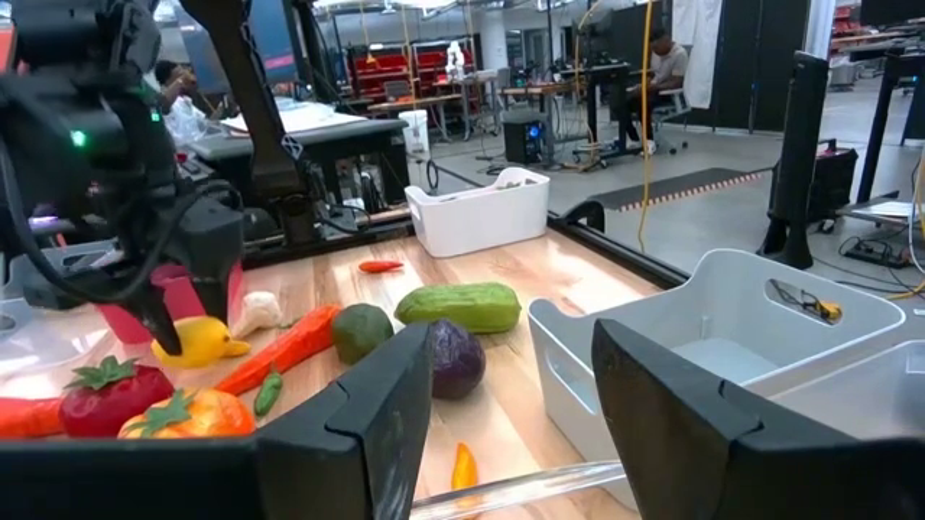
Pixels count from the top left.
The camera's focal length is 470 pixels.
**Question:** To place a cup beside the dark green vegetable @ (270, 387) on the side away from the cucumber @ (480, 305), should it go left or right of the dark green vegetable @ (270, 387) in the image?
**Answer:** left

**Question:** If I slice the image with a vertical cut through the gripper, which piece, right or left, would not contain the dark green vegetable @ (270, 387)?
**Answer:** right

